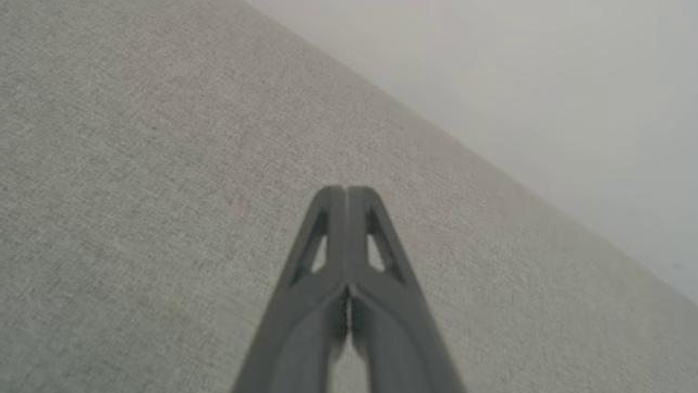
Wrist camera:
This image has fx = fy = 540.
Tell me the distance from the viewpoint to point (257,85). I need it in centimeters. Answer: 31.1 centimeters
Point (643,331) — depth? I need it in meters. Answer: 0.345 meters
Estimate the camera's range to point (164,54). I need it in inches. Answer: 11.4 inches
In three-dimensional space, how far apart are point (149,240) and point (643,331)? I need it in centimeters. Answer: 30.0 centimeters
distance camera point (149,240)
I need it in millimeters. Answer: 213 millimeters
